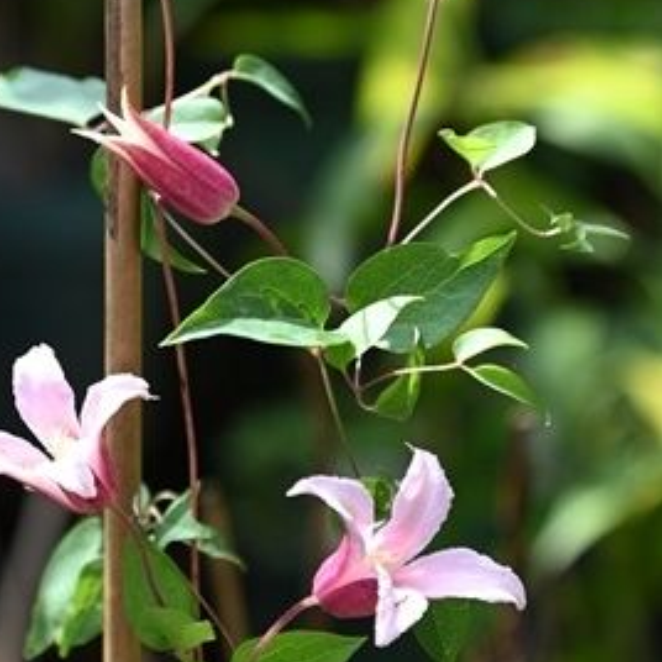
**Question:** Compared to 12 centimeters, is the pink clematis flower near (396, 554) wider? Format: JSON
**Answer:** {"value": false}

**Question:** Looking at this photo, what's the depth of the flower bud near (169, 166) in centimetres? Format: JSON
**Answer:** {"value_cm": 85.0}

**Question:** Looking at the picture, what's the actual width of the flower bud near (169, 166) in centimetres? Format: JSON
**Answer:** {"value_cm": 1.4}

